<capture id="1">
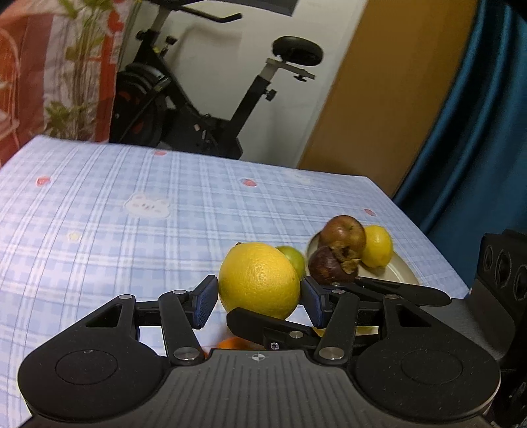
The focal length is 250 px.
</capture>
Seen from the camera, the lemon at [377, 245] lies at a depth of 30.6 cm.
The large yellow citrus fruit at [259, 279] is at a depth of 13.6 cm.
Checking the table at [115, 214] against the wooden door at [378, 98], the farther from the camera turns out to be the wooden door.
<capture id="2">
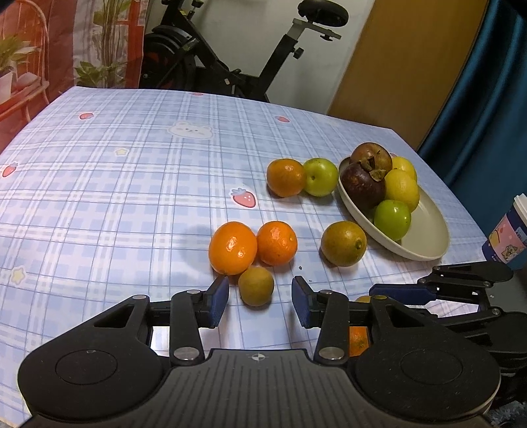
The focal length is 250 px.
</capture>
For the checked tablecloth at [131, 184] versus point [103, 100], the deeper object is point [103, 100].
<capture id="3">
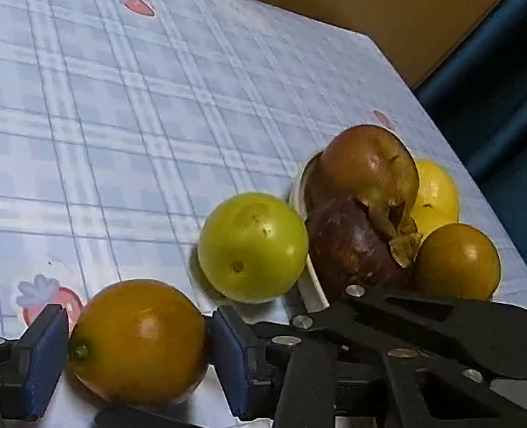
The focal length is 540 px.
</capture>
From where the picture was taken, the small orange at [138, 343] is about 13.9 cm away.
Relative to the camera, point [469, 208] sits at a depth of 52.7 cm.
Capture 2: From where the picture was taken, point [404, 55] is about 47.1 cm away.
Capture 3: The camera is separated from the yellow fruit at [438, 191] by 32.5 cm.
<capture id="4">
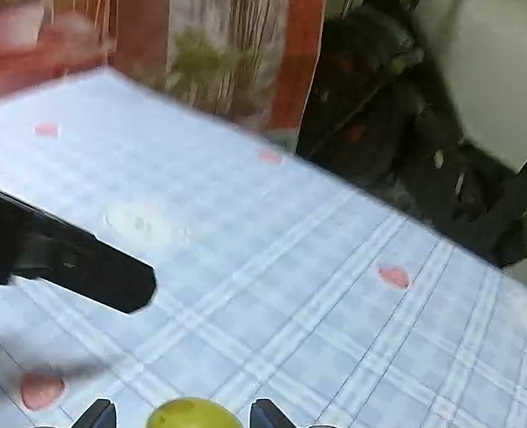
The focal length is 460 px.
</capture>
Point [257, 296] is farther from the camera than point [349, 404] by 5.6 cm.
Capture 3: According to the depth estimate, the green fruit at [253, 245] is 21.3 cm from the camera.
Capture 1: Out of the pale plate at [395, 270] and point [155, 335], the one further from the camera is the pale plate at [395, 270].
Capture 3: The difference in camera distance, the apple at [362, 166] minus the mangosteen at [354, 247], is 4.5 cm.
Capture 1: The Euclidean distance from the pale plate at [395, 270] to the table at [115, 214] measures 40.1 cm.
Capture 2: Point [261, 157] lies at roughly 32.1 cm from the camera.
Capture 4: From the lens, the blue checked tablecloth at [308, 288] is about 30.2 cm away.
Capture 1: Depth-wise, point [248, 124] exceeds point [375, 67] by 73.0 cm.
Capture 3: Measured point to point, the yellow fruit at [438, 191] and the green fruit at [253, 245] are 16.2 cm apart.
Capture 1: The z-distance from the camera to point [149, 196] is 31.6 cm.
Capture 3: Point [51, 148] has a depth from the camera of 21.6 cm.
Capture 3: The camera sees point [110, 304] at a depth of 14.4 cm.
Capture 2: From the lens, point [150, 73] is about 97.1 cm away.
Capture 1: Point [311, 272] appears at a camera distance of 25.7 cm.
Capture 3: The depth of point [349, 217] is 24.2 cm.
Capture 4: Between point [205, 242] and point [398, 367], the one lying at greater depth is point [205, 242].
